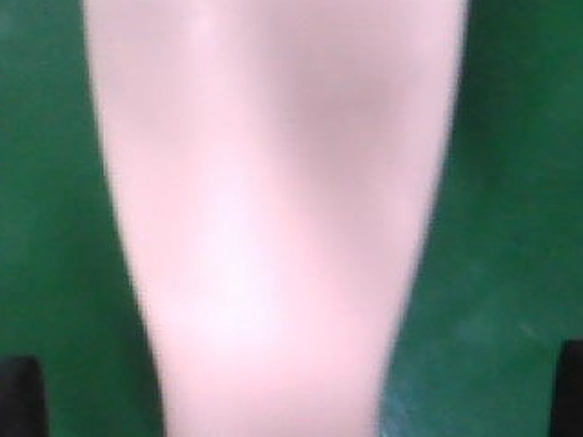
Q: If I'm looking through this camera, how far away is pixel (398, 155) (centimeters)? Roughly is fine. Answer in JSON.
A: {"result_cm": 11}
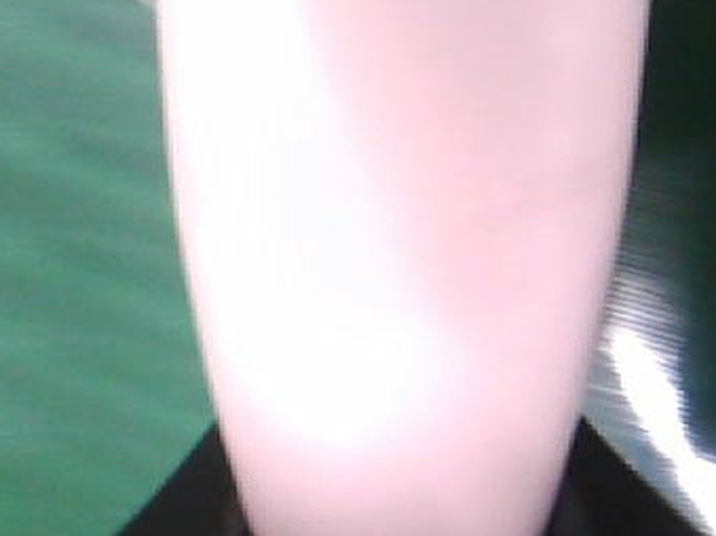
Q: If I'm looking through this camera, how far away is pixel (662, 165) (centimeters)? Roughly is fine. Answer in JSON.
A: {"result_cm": 15}
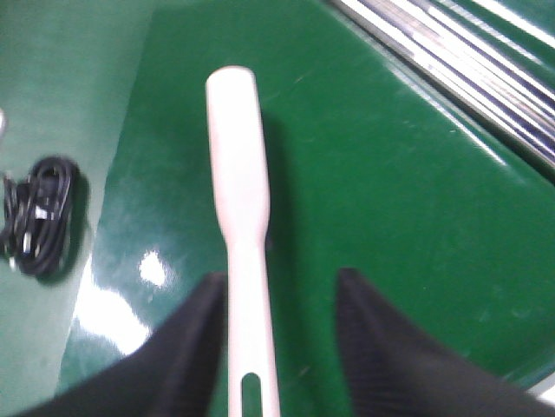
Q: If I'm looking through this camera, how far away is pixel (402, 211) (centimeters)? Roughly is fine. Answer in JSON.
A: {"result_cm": 35}
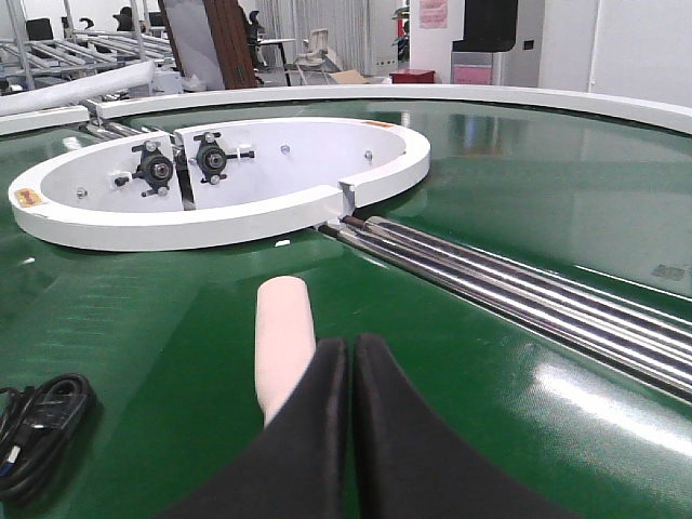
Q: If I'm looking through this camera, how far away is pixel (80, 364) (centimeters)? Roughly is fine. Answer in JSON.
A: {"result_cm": 42}
